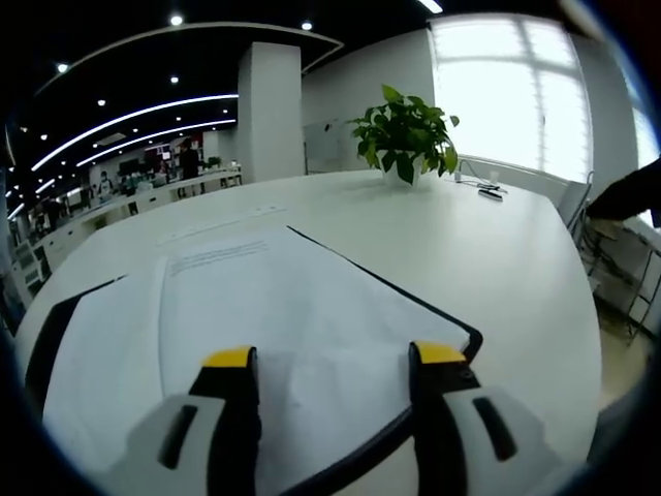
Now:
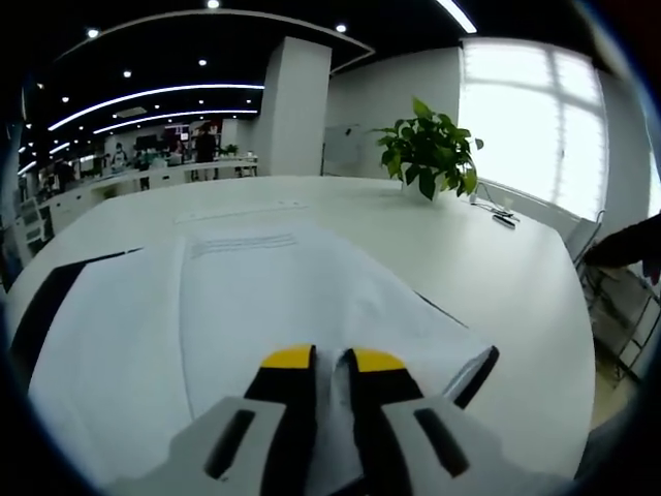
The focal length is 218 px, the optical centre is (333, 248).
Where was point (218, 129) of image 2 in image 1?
[199, 143]
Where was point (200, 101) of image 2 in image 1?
[178, 118]
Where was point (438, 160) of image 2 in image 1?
[412, 143]
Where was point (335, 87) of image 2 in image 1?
[308, 85]
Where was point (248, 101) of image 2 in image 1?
[224, 111]
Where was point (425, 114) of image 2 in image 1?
[395, 98]
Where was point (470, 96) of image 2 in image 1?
[444, 76]
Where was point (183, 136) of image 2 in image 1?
[165, 156]
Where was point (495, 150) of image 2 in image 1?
[475, 126]
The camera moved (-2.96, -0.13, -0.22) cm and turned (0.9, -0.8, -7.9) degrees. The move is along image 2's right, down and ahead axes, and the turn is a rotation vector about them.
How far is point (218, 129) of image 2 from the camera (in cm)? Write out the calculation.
In image 1: (199, 143)
Lens distortion: too large to triangulate
Depth ≈ 521.0 cm
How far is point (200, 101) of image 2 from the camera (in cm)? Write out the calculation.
In image 1: (178, 118)
Lens distortion: too large to triangulate
Depth ≈ 434.4 cm
